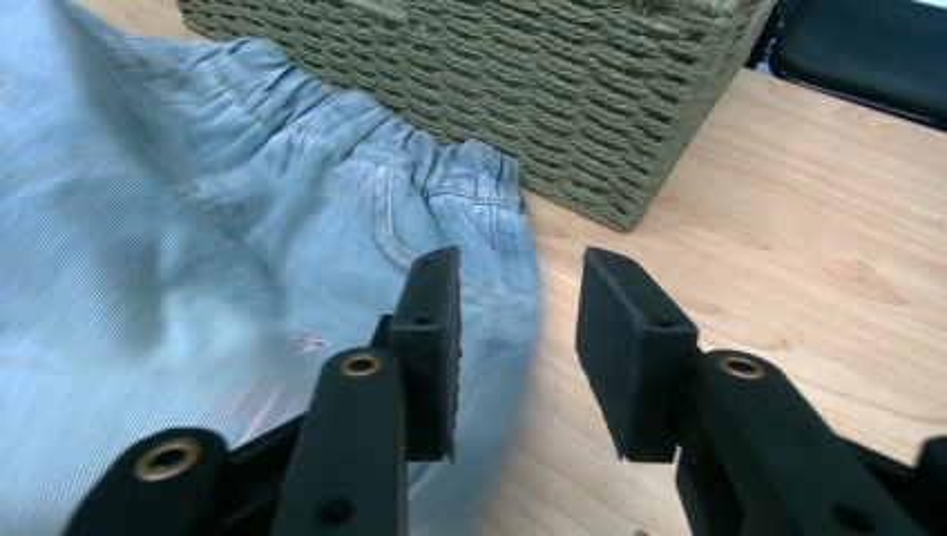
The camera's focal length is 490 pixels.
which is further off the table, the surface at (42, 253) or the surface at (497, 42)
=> The surface at (497, 42)
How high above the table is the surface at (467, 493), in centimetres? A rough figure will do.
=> Roughly 0 cm
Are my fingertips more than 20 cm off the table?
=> No
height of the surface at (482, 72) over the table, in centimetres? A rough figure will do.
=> Roughly 6 cm
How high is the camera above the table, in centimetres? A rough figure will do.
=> Roughly 19 cm
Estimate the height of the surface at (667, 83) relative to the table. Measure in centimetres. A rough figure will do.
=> Roughly 9 cm
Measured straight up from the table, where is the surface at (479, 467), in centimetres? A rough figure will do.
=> Roughly 0 cm
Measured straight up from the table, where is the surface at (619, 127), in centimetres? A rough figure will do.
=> Roughly 6 cm
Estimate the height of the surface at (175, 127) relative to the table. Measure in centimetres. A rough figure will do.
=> Roughly 2 cm
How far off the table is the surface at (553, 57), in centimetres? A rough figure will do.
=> Roughly 8 cm
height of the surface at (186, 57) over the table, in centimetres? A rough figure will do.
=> Roughly 2 cm
